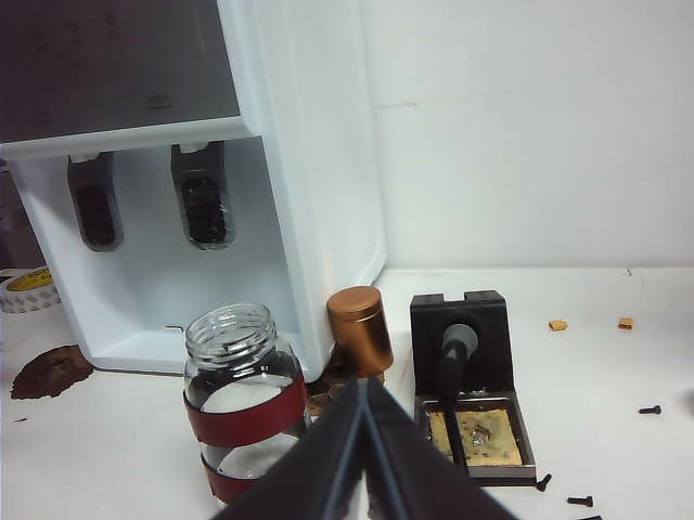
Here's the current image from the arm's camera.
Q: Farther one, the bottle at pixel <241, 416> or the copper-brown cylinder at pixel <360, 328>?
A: copper-brown cylinder
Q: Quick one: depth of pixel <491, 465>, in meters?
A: 0.308
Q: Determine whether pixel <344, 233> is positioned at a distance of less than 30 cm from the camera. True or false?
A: false
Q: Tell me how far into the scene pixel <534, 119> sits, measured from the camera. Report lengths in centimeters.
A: 51.6
